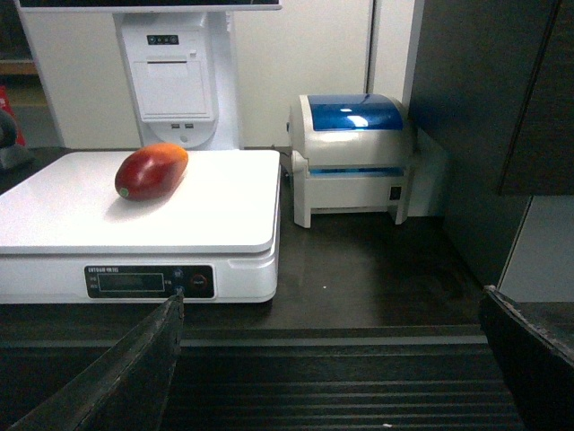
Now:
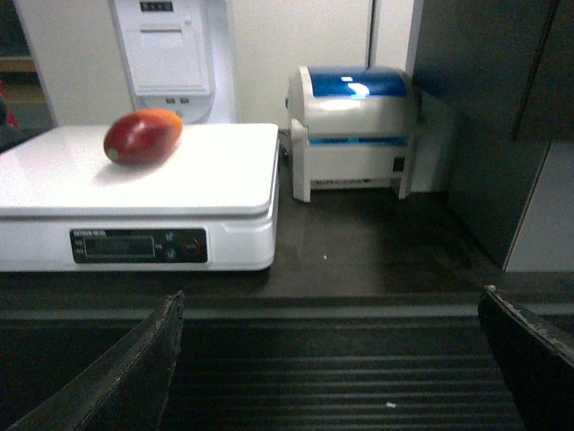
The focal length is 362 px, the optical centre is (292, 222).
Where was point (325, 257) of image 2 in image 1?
[324, 287]
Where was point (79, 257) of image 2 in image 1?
[93, 291]
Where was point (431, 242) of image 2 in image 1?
[426, 271]
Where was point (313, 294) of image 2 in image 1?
[313, 325]
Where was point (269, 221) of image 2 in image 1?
[272, 257]
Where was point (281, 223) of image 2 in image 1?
[282, 250]
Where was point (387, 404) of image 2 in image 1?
[384, 424]
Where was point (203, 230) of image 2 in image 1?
[209, 267]
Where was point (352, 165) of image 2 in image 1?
[351, 194]
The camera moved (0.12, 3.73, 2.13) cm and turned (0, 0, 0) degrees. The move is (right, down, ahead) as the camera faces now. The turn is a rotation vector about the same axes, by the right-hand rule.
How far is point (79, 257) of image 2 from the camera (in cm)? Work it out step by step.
Match in image 1: (93, 291)
Lens distortion: small
Corrected for the turn = (93, 291) rotated by (0, 0, 0) degrees = (93, 291)
Shift in y = 291 - 257 = 34 px
Pixels from centre = 291 - 222 = 69 px
Depth = (focal length × move down - pixels from centre × move ahead) / shift = (362 × 3.73 - 69 × 2.13) / 34 = (1350.26 - 146.97) / 34 = 1203.29 / 34 = 35.4 cm
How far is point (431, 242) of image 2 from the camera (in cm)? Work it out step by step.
Match in image 1: (426, 271)
Lens distortion: small
Corrected for the turn = (426, 271) rotated by (0, 0, 0) degrees = (426, 271)
Shift in y = 271 - 242 = 29 px
Pixels from centre = 271 - 222 = 49 px
Depth = (focal length × move down - pixels from centre × move ahead) / shift = (362 × 3.73 - 49 × 2.13) / 29 = (1350.26 - 104.37) / 29 = 1245.89 / 29 = 43.0 cm
